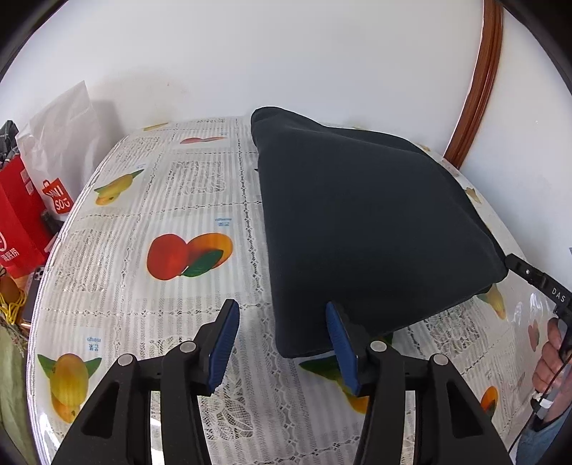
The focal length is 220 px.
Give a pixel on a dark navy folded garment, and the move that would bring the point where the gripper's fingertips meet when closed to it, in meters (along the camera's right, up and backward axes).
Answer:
(361, 222), offset (0.058, 0.052, -0.018)

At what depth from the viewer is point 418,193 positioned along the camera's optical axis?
0.569ft

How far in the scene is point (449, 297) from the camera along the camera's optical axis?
0.424 feet

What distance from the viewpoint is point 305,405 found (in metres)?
0.112

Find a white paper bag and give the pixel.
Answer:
[60,140]

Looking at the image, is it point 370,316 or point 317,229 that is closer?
point 370,316

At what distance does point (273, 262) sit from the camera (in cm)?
13.8

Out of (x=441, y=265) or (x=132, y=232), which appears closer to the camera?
(x=441, y=265)

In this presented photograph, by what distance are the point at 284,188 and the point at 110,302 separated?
17.1 cm

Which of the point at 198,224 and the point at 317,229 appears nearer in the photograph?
the point at 317,229

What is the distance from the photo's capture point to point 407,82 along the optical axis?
1.224 feet

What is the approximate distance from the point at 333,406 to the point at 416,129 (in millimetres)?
692

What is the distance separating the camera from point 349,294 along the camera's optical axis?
0.403ft

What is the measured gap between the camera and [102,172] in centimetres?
24.6

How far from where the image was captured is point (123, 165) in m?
0.256

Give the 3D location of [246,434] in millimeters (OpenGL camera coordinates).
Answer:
(-21, -114, -96)

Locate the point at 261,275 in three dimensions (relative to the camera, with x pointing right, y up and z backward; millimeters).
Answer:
(-15, -23, -175)

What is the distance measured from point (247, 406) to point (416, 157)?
29.7 centimetres

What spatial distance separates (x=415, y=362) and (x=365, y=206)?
12.0 cm

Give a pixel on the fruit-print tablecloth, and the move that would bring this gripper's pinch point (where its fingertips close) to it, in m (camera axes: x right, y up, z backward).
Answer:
(171, 200), offset (-0.121, 0.086, -0.089)
